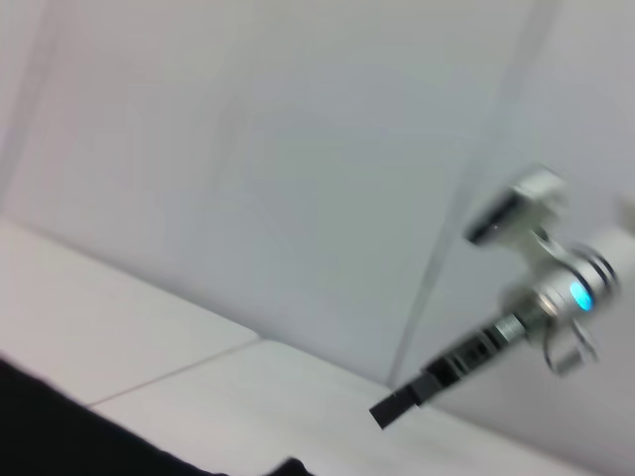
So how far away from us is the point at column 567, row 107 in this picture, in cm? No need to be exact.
Its depth is about 79 cm.

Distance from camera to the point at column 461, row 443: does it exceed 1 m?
no

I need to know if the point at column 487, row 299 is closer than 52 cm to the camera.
no

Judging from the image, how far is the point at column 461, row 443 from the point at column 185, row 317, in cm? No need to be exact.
That's roughly 41 cm.

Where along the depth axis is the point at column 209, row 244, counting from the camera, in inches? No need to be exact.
Depth: 38 in.

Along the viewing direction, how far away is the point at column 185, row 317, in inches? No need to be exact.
It's about 34 in away.

